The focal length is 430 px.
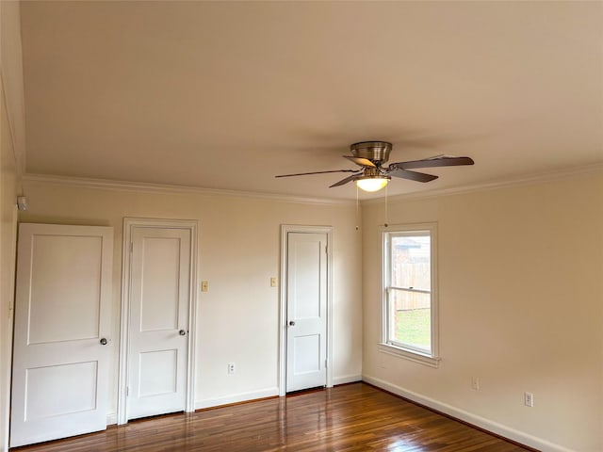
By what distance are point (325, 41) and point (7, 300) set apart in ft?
7.56

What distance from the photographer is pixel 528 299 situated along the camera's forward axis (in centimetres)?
396

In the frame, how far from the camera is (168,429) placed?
4.23 meters

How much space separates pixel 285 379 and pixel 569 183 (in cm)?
374

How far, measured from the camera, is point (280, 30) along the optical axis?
1.41m

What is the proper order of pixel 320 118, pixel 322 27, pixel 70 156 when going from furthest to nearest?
1. pixel 70 156
2. pixel 320 118
3. pixel 322 27

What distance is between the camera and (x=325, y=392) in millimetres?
5461

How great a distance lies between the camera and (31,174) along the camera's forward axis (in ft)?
13.2

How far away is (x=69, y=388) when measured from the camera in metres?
4.04

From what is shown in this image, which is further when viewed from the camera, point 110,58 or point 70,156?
point 70,156

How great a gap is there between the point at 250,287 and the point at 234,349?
28.9 inches

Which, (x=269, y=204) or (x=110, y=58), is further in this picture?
(x=269, y=204)

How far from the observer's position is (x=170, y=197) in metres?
4.71

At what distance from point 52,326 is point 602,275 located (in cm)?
477

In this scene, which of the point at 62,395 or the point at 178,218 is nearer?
the point at 62,395

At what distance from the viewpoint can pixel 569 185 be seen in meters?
3.68

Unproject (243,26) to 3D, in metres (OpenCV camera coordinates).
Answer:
(-0.19, -0.64, 1.39)

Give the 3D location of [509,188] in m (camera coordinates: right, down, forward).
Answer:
(2.00, -0.36, 4.15)

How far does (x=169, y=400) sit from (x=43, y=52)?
3973mm

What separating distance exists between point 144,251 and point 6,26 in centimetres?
356

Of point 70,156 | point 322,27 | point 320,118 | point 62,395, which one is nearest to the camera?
point 322,27

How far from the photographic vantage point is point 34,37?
145cm

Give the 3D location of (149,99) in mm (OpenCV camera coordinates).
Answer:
(-723, -602, 2051)
